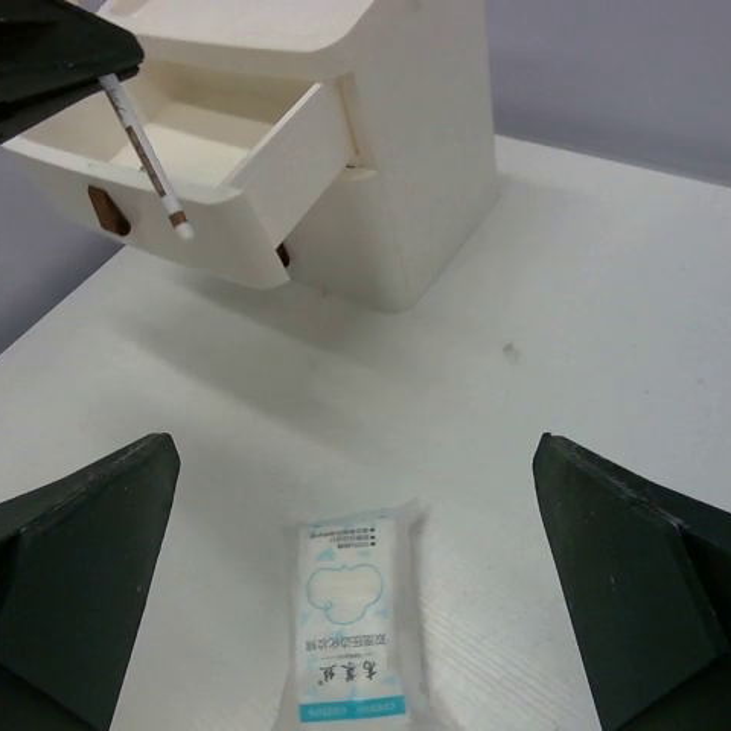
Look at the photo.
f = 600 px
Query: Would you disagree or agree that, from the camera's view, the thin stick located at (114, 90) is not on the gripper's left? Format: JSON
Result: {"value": "disagree"}
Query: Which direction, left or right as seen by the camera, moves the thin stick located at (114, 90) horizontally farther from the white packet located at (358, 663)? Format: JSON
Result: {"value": "left"}
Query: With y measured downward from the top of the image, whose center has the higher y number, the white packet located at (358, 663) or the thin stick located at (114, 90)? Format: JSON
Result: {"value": "the white packet"}
